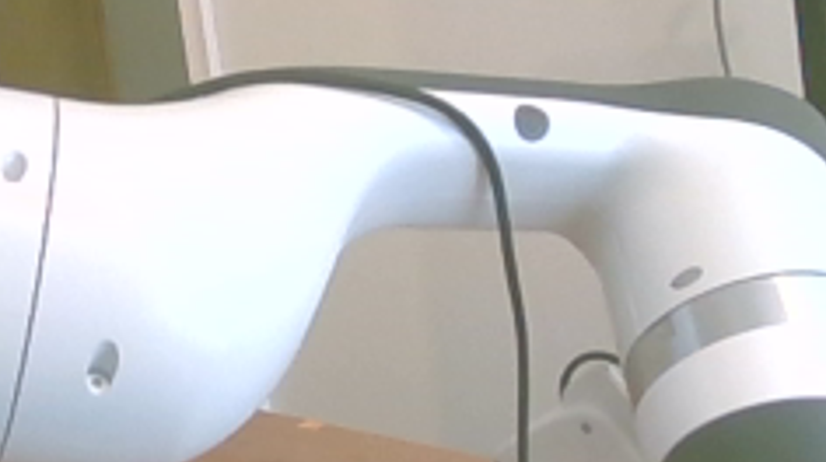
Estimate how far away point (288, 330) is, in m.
0.39
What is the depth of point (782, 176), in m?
0.48
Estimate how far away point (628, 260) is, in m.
0.49
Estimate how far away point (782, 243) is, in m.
0.46
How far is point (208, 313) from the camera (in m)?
0.37
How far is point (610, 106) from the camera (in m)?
0.50
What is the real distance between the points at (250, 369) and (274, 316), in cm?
1.6
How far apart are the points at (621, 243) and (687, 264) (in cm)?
3.3
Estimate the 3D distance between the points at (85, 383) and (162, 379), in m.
0.02
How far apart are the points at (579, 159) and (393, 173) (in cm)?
7.6
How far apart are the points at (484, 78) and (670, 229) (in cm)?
8.3
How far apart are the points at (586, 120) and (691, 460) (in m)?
0.12
